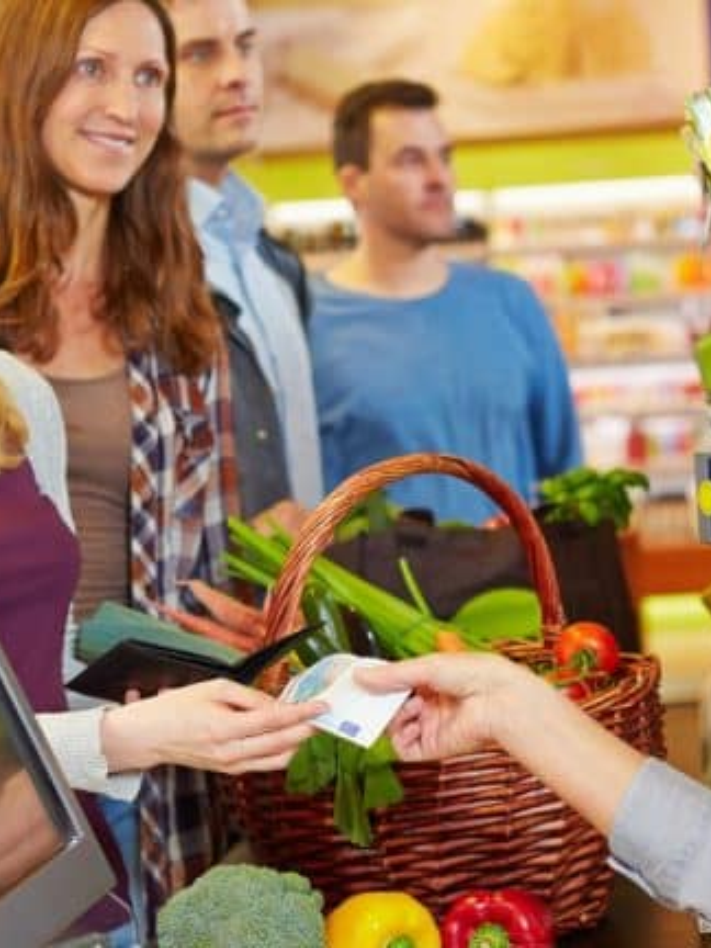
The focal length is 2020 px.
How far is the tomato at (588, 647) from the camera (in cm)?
234.8
